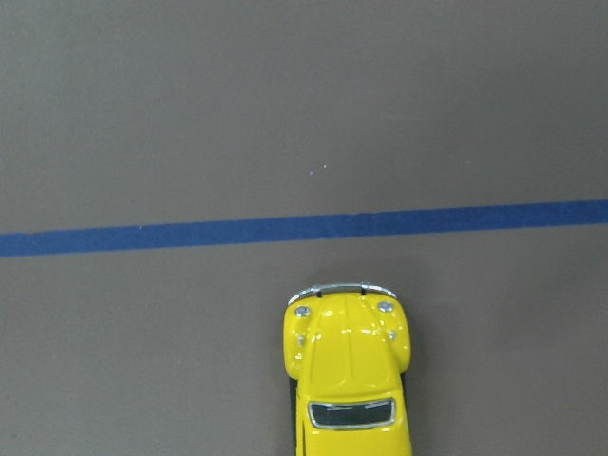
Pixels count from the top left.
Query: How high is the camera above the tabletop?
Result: 18.4 cm
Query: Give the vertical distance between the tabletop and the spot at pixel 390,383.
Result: 3.0 cm
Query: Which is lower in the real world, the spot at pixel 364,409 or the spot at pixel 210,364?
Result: the spot at pixel 210,364
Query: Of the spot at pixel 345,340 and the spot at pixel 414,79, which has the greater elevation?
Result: the spot at pixel 345,340
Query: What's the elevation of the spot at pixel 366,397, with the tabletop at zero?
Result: 3.1 cm
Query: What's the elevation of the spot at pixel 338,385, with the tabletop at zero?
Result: 3.0 cm
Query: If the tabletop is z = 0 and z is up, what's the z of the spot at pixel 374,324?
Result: 2.4 cm
